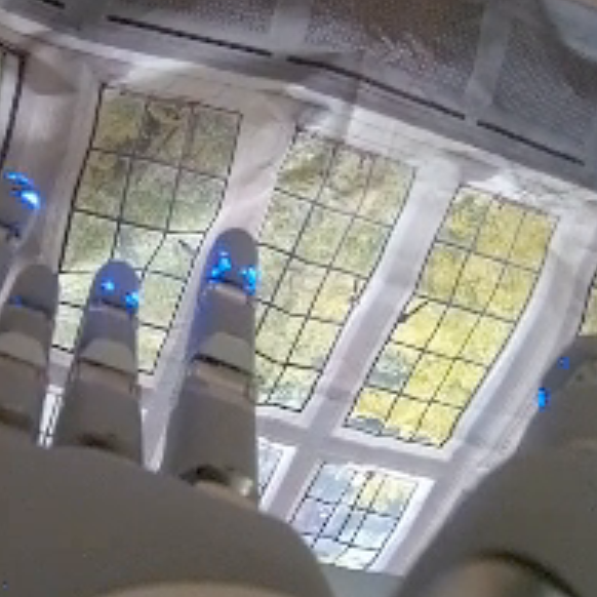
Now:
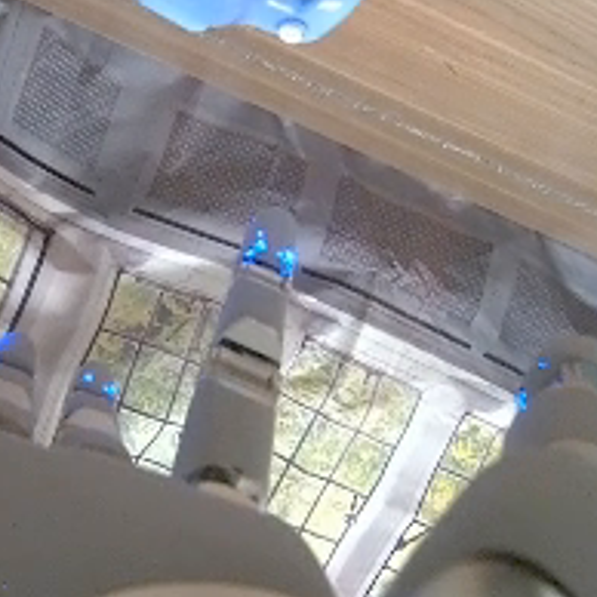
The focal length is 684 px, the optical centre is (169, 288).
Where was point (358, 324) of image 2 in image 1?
[349, 108]
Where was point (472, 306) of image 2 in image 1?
[463, 73]
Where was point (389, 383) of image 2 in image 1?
[383, 164]
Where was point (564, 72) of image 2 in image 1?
out of view
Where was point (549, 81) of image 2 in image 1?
out of view
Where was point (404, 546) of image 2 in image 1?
[406, 319]
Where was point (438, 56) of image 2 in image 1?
out of view
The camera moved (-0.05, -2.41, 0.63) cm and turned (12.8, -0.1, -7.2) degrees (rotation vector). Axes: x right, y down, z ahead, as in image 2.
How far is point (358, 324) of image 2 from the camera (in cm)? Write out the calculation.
Match in image 1: (349, 108)
Lens distortion: small, but non-square pixels can throw off triangulation
Estimated depth: about 78.8 cm
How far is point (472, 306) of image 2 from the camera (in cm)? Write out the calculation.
Match in image 1: (463, 73)
Lens distortion: small, but non-square pixels can throw off triangulation
Estimated depth: about 81.3 cm
